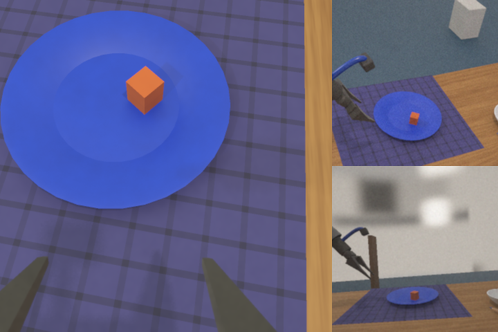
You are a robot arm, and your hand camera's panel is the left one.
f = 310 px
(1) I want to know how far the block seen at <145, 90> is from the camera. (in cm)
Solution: Looks like 27.5 centimetres.
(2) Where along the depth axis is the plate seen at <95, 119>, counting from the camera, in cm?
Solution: 29.3 centimetres or so.
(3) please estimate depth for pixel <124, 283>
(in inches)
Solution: About 9.7 inches.
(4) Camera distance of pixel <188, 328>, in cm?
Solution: It's 23.9 centimetres away.
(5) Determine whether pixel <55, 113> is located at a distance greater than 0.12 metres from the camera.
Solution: yes
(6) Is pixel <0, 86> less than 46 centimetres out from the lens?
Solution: yes
